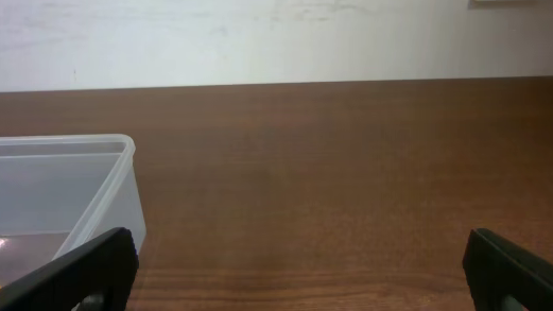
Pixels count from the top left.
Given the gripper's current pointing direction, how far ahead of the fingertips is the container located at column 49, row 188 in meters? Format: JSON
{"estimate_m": 0.170}

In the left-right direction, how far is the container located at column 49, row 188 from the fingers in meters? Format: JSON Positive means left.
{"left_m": 0.215}

